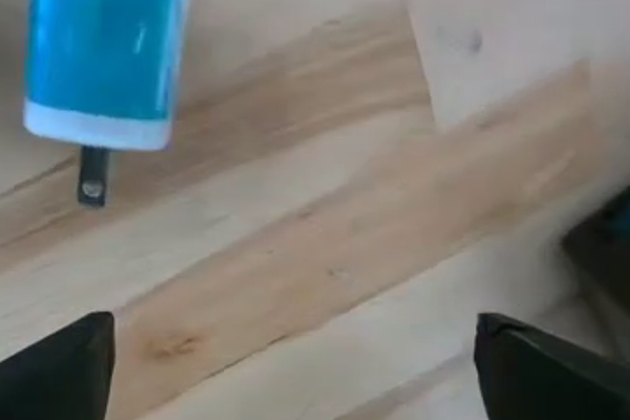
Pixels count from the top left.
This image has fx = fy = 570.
Query: Moving the blue charger block seen at 107,20 the least distance sideways to touch a side border, which border, right or left, would it touch?
Result: left
Query: Does the left half of the photo contain more or less of the blue charger block seen at 107,20 than the right half?
Result: more
